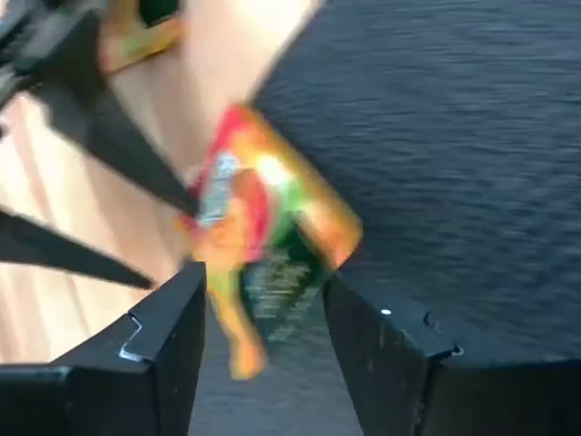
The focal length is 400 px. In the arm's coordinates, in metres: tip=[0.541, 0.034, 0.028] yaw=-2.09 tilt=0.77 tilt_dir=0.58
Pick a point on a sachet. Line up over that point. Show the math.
Sachet: at (266, 242)
Where the gripper would land: (294, 278)
Gap right in the image: about -0.010 m
Gap up in the image: about 0.010 m
Image right, in the arm's axes = (cos(yaw), sin(yaw)) = (cos(-2.09), sin(-2.09)) = (-0.496, -0.868)
Image up, in the arm's axes = (-sin(yaw), cos(yaw)) = (0.868, -0.496)
Move = gap right * image right + gap up * image up = -0.010 * (-0.496, -0.868) + 0.010 * (0.868, -0.496) = (0.014, 0.004) m
Goal = tip + move = (0.541, 0.034) + (0.014, 0.004) = (0.555, 0.038) m
Length of the move = sqrt(0.014^2 + 0.004^2) = 0.015 m
Already lined up (within 0.02 m)? 0.015 < 0.02, so yes
